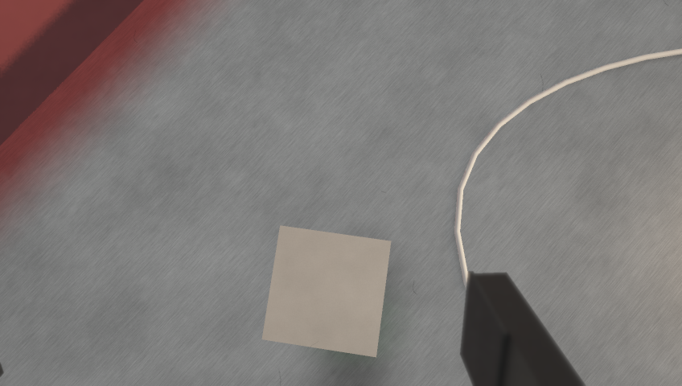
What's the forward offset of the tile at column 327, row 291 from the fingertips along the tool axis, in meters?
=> 0.214 m
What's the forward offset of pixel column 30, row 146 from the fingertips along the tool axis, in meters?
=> 0.291 m
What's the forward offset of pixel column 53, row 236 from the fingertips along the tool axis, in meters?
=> 0.255 m
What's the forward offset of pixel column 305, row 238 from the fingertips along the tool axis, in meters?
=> 0.234 m
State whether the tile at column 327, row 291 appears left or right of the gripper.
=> Right
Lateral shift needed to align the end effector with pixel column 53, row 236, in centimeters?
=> 18.6 cm left
